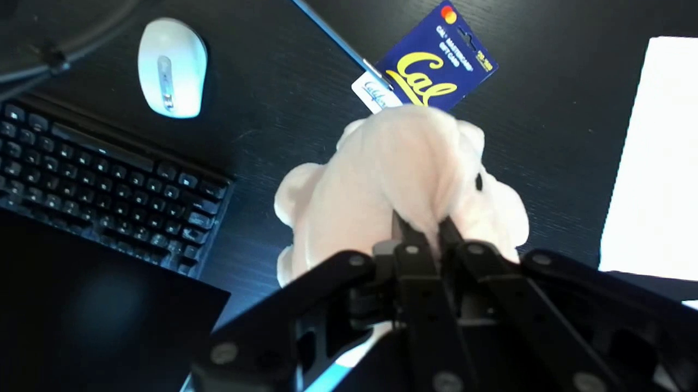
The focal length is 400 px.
**Question:** Please tell me the depth of the black rectangular keyboard at <114, 182> as seen from the camera. (Unit: m) Roughly is fine.
**Answer:** ~0.43 meters

**Question:** From this vantage point, how far off is the spot at <660, 308>? (Unit: m) Roughly is fine.
**Answer:** ~0.10 meters

**Question:** Out of the white oval mouse at <172, 71> and the spot at <490, 266>, which one is the farther away?
**Answer:** The white oval mouse at <172, 71>

**Question:** what is distance of the blue-and-yellow cardboard gift card at <436, 60> to the camera
(Unit: m) Roughly is fine.
**Answer:** ~0.43 meters

**Question:** I need to know which is nearer the camera, the spot at <393, 20> or the spot at <580, 319>.
**Answer:** The spot at <580, 319>

**Question:** what is distance of the spot at <113, 279> to the camera
(Unit: m) Roughly is fine.
**Answer:** ~0.37 meters

**Question:** The spot at <586, 115> is how far from the camera? (Unit: m) Roughly is fine.
**Answer:** ~0.46 meters

**Question:** If I'm looking through this camera, how far away is the spot at <134, 149>? (Unit: m) Roughly is fine.
**Answer:** ~0.43 meters

